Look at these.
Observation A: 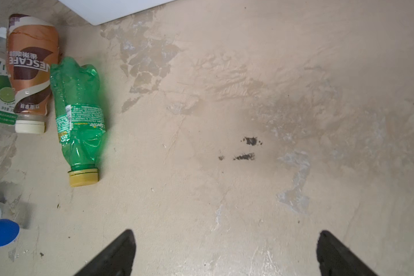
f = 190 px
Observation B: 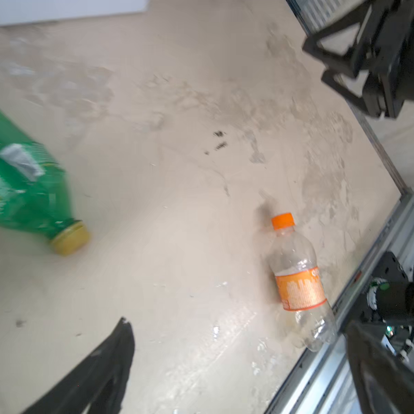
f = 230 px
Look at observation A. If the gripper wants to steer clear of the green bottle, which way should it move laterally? right
